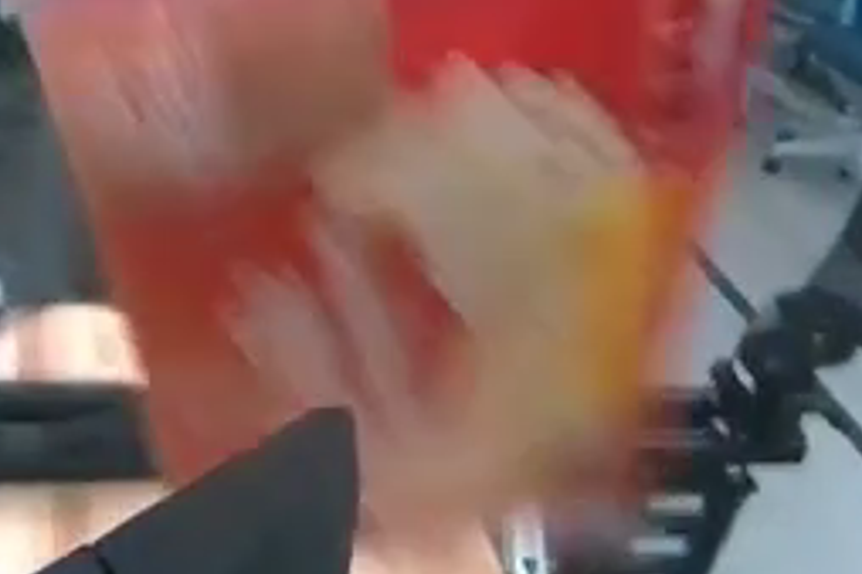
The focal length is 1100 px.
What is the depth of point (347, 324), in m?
0.163
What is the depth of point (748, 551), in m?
2.156
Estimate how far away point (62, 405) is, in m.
0.664
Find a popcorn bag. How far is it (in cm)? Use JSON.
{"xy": [398, 103], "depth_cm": 15.3}
